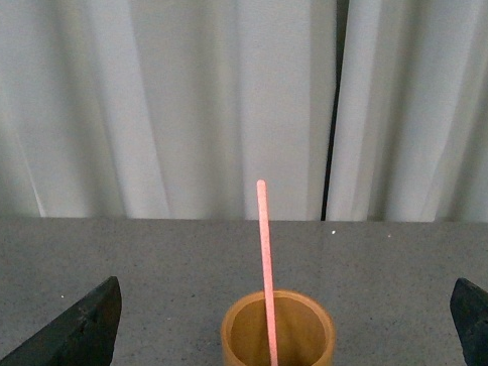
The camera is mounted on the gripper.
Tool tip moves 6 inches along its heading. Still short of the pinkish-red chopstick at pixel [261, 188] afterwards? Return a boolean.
True
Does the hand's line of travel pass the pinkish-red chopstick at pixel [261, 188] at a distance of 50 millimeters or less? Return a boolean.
False
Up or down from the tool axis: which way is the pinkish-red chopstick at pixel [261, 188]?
Down
